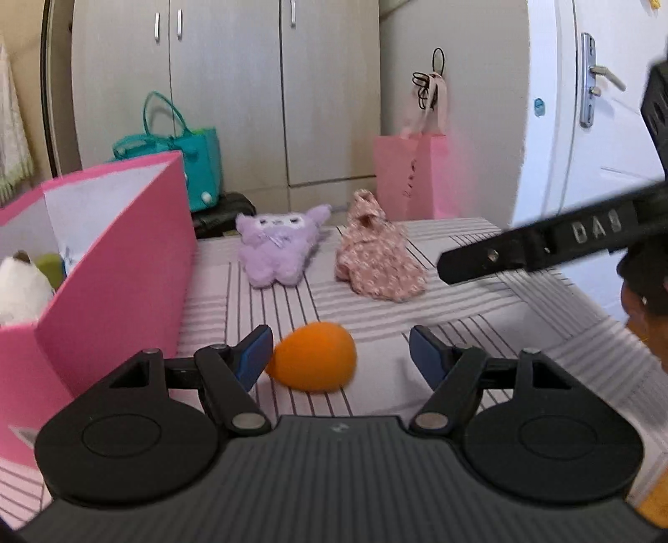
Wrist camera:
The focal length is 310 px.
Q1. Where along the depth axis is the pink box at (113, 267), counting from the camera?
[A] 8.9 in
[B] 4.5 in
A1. B

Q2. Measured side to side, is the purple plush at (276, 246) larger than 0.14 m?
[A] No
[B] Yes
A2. A

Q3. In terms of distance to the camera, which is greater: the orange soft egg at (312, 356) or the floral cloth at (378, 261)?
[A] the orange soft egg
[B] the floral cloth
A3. B

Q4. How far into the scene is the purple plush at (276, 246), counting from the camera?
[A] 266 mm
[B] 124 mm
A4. A

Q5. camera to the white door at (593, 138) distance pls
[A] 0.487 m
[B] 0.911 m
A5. A

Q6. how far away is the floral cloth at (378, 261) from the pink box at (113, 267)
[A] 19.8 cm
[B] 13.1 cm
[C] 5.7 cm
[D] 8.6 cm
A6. A

